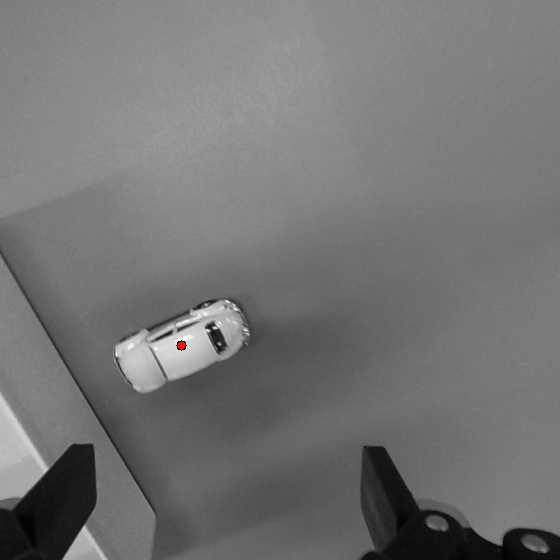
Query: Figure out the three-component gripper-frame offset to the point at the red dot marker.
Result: left 4.9cm, up 0.1cm, forward 17.9cm
